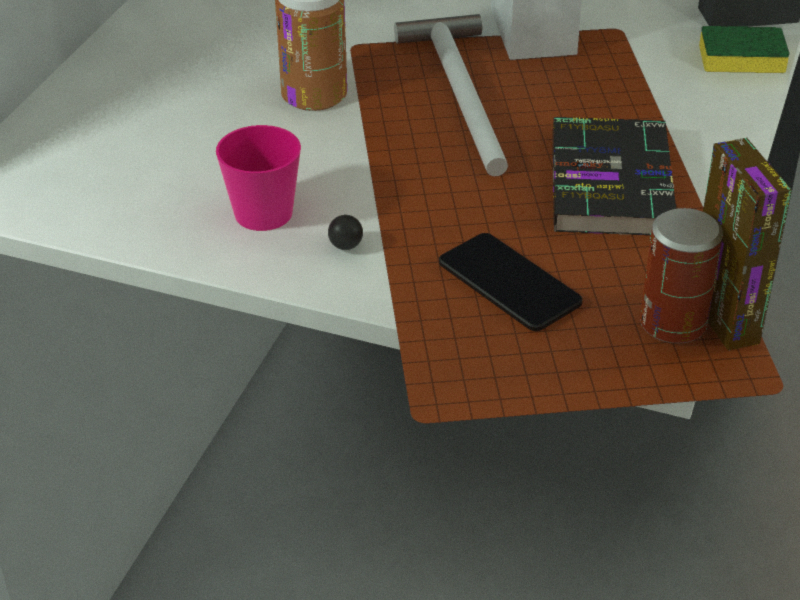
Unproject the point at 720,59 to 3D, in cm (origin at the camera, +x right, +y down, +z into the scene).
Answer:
(39.5, -29.7, 180.9)

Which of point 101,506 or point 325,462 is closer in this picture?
point 101,506

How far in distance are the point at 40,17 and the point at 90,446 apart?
2.223 ft

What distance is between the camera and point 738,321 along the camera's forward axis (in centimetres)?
140.6

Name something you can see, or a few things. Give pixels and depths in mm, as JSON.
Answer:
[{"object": "ball", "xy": [345, 232], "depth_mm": 1528}, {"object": "can", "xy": [680, 275], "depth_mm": 1377}]

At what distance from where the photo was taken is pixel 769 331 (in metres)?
2.832

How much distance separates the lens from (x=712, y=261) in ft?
4.515

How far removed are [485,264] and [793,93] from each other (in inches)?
45.56

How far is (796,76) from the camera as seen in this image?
2453 mm

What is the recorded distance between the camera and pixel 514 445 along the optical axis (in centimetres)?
260.2

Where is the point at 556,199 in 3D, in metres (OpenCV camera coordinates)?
(0.169, -0.108, 1.580)

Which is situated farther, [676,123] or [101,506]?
[101,506]

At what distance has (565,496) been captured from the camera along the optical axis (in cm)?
250.9

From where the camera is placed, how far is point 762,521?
246.4cm

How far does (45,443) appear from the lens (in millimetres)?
2024

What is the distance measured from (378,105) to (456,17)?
0.194 metres

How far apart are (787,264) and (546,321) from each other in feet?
5.476

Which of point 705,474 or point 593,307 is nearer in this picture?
point 593,307
